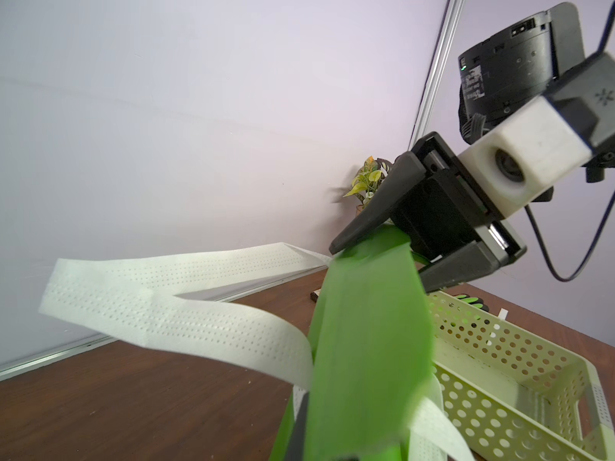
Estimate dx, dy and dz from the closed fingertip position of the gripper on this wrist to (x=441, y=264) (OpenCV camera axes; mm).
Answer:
(79, -37, 63)

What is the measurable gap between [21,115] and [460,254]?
42.3 cm

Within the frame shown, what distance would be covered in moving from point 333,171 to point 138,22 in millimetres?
442

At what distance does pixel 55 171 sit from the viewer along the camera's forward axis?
0.308m

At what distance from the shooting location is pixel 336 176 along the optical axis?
0.678 meters

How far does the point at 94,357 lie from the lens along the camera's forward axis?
33.1 cm

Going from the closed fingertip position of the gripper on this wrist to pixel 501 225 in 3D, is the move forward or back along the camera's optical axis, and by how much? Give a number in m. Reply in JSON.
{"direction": "forward", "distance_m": 0.067}

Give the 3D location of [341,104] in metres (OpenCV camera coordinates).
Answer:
(0.080, -0.269, 0.614)

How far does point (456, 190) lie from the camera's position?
161 millimetres

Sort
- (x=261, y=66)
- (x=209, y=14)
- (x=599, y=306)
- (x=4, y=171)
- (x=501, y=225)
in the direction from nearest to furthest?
(x=501, y=225) → (x=4, y=171) → (x=209, y=14) → (x=261, y=66) → (x=599, y=306)

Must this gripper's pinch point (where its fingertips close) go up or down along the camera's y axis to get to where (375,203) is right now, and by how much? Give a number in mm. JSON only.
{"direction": "up", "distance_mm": 72}

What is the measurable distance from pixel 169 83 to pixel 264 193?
0.226 metres

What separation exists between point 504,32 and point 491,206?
0.115 m

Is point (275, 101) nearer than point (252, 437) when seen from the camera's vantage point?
No

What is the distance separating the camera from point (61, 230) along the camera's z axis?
12.80 inches

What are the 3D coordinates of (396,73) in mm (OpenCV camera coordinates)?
(244, -398, 728)

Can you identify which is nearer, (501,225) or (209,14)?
(501,225)

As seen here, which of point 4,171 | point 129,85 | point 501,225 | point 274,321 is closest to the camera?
point 274,321

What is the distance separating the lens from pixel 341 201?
2.382ft

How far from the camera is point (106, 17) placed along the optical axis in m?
0.305

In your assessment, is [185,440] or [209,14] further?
[209,14]

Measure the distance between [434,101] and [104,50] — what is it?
865 mm

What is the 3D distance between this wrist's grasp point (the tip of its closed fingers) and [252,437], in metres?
0.238

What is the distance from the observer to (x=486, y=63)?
191 mm

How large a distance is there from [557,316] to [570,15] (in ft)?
2.664

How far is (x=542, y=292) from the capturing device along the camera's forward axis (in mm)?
705

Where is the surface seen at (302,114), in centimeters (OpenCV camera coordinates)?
(-0.9, -21.7, 54.1)
